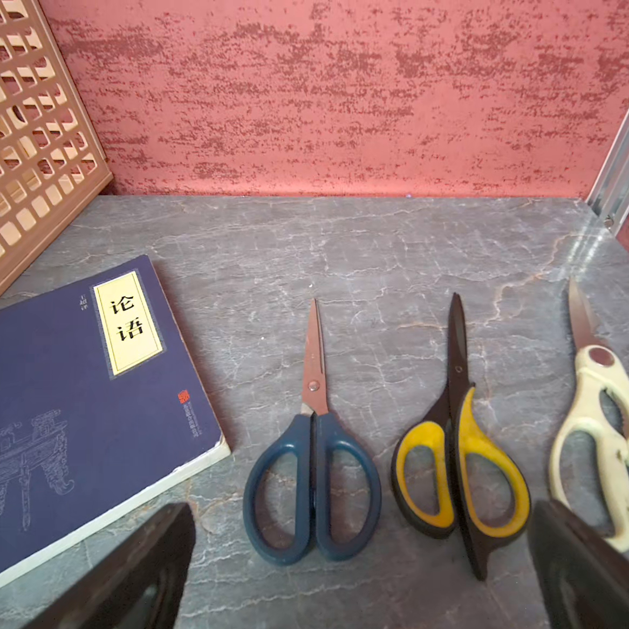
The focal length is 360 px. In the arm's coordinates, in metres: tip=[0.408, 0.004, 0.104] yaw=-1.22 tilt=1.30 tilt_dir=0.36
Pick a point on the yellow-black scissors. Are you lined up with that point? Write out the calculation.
Yellow-black scissors: at (446, 432)
Where the gripper would land, going straight down: (360, 615)
Offset right in the picture ≈ 0.050 m
Offset up in the picture ≈ 0.079 m
Picture right, in the arm's axes = (cos(yaw), sin(yaw)) = (cos(-1.22), sin(-1.22)) = (0.344, -0.939)
Picture up, in the arm's axes = (-sin(yaw), cos(yaw)) = (0.939, 0.344)
Move = offset right * picture right + offset up * picture up = 0.050 * (0.344, -0.939) + 0.079 * (0.939, 0.344) = (0.091, -0.020) m
Target = tip + move = (0.408, 0.004) + (0.091, -0.020) = (0.499, -0.016) m
Length of the move = sqrt(0.091^2 + (-0.020)^2) = 0.093 m
Lined up (within 0.02 m)? 0.093 >= 0.02, so no
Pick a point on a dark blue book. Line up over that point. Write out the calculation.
Dark blue book: at (80, 423)
Where the gripper would land, going straight down: (360, 615)
Offset right in the picture ≈ -0.158 m
Offset up in the picture ≈ 0.077 m
Picture right, in the arm's axes = (cos(yaw), sin(yaw)) = (cos(-1.22), sin(-1.22)) = (0.344, -0.939)
Picture up, in the arm's axes = (-sin(yaw), cos(yaw)) = (0.939, 0.344)
Move = offset right * picture right + offset up * picture up = -0.158 * (0.344, -0.939) + 0.077 * (0.939, 0.344) = (0.018, 0.175) m
Target = tip + move = (0.408, 0.004) + (0.018, 0.175) = (0.426, 0.179) m
Length of the move = sqrt(0.018^2 + 0.175^2) = 0.176 m
Lined up before the move (within 0.02 m)? 0.176 >= 0.02, so no
